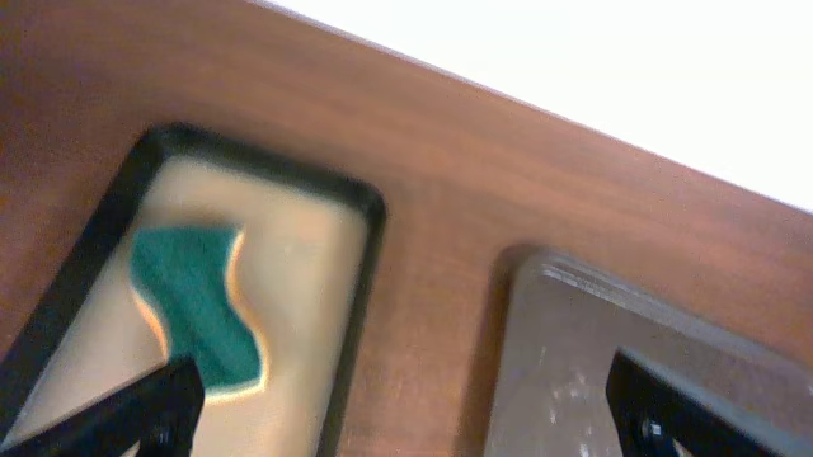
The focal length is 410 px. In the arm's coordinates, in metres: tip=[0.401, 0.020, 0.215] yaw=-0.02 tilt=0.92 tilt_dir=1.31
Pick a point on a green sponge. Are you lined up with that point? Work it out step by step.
Green sponge: at (197, 305)
Where the gripper would land if lowered straight down: (310, 403)
Offset right in the picture ~ -0.081 m
Offset up in the picture ~ 0.055 m
Picture right, in the arm's axes = (cos(yaw), sin(yaw)) = (cos(-0.02), sin(-0.02)) = (1.000, -0.020)
Picture up, in the arm's axes = (-sin(yaw), cos(yaw)) = (0.020, 1.000)
Move = offset right * picture right + offset up * picture up = -0.081 * (1.000, -0.020) + 0.055 * (0.020, 1.000) = (-0.080, 0.057) m
Goal = tip + move = (0.401, 0.020) + (-0.080, 0.057) = (0.321, 0.077) m
Distance to move = sqrt((-0.080)**2 + 0.057**2) = 0.098 m
Lined up (within 0.02 m)? 0.098 >= 0.02, so no
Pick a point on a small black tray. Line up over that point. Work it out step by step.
Small black tray: at (371, 244)
Where the gripper would land if lowered straight down: (310, 403)
Offset right in the picture ~ 0.036 m
Offset up in the picture ~ 0.123 m
Picture right, in the arm's axes = (cos(yaw), sin(yaw)) = (cos(-0.02), sin(-0.02)) = (1.000, -0.020)
Picture up, in the arm's axes = (-sin(yaw), cos(yaw)) = (0.020, 1.000)
Move = offset right * picture right + offset up * picture up = 0.036 * (1.000, -0.020) + 0.123 * (0.020, 1.000) = (0.038, 0.122) m
Goal = tip + move = (0.401, 0.020) + (0.038, 0.122) = (0.439, 0.142) m
Distance to move = sqrt(0.038**2 + 0.122**2) = 0.128 m
Already lined up (within 0.02 m)? 0.128 >= 0.02, so no
